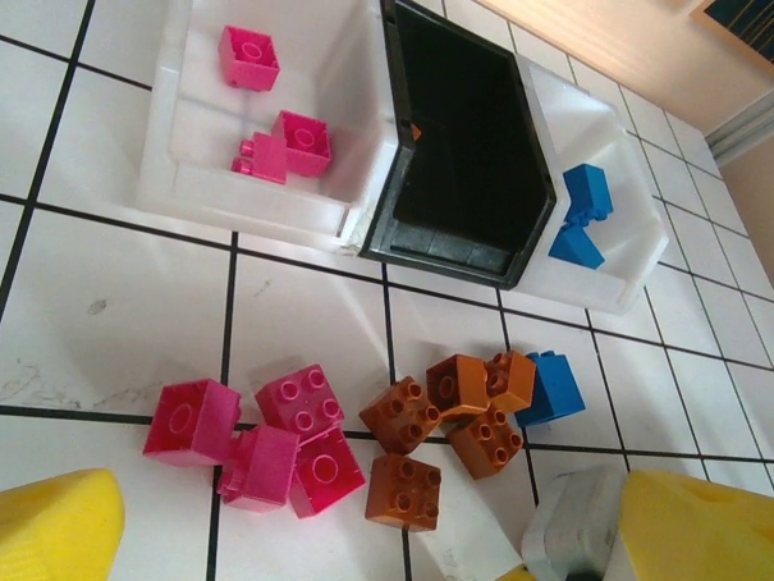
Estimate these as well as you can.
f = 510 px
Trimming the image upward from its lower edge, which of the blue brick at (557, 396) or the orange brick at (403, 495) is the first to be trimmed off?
The orange brick.
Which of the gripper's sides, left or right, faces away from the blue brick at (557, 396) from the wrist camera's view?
Left.
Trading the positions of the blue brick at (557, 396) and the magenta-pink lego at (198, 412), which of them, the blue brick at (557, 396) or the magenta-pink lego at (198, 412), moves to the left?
The blue brick.
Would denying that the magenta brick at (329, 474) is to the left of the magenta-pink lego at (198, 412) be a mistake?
No.
